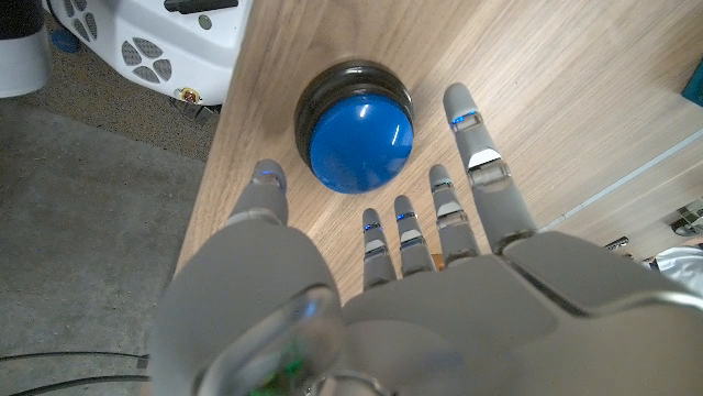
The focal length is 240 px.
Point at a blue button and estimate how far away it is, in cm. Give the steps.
Location: (363, 132)
Edges: (310, 144), (411, 144)
Size in pixels = 411 - 310 = 101 px
Physical size ≈ 6.6 cm
Distance from the camera = focal length · physical size / size in pixels = 240 · 6.6 / 101 = 15.7 cm
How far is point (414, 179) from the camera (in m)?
0.244
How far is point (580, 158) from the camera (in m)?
0.277
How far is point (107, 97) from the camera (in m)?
0.934
